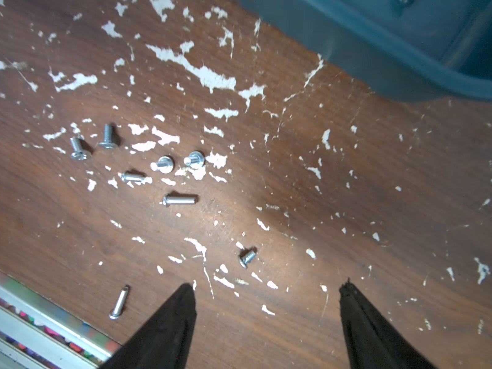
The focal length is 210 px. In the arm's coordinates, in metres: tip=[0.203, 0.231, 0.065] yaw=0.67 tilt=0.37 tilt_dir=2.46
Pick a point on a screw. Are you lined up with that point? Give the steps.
Screw: at (117, 311)
Where the gripper would land: (273, 242)
Offset right in the image ≈ -0.127 m
Offset up in the image ≈ -0.059 m
Image right, in the arm's axes = (cos(yaw), sin(yaw)) = (cos(0.67), sin(0.67)) = (0.784, 0.621)
Image up, in the arm's axes = (-sin(yaw), cos(yaw)) = (-0.621, 0.784)
Move = offset right × image right + offset up × image up = -0.127 × (0.784, 0.621) + (-0.059) × (-0.621, 0.784) = (-0.063, -0.125) m
Target = tip + move = (0.203, 0.231) + (-0.063, -0.125) = (0.140, 0.106) m
Distance to move = √((-0.063)² + (-0.125)²) = 0.140 m
Lined up (within 0.02 m)? 0.140 ≥ 0.02, so no
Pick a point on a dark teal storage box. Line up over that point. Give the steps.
Dark teal storage box: at (428, 68)
Where the gripper would land: (273, 242)
Offset right in the image ≈ 0.058 m
Offset up in the image ≈ 0.089 m
Image right, in the arm's axes = (cos(yaw), sin(yaw)) = (cos(0.67), sin(0.67)) = (0.784, 0.621)
Image up, in the arm's axes = (-sin(yaw), cos(yaw)) = (-0.621, 0.784)
Move = offset right × image right + offset up × image up = 0.058 × (0.784, 0.621) + 0.089 × (-0.621, 0.784) = (-0.010, 0.106) m
Target = tip + move = (0.203, 0.231) + (-0.010, 0.106) = (0.193, 0.337) m
Distance to move = √((-0.010)² + 0.106²) = 0.106 m
Lined up before the move (within 0.02 m)? 0.106 ≥ 0.02, so no
